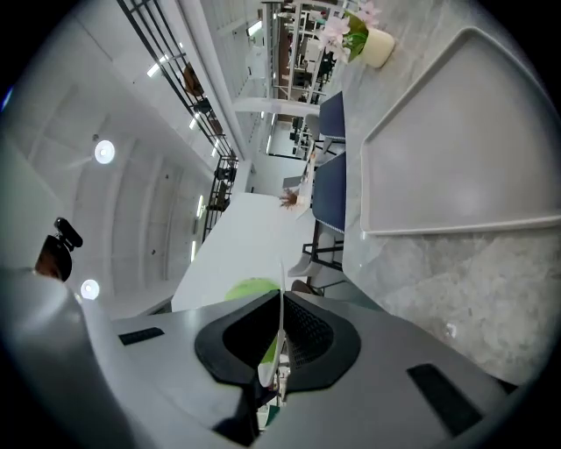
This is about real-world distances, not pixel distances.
From pixel (365, 283) to pixel (174, 253) it is 608 centimetres.
Comparing pixel (328, 122) with pixel (193, 168), the object at greater depth is pixel (193, 168).
Between pixel (279, 149) and pixel (365, 283), the one that comes first in depth is pixel (365, 283).
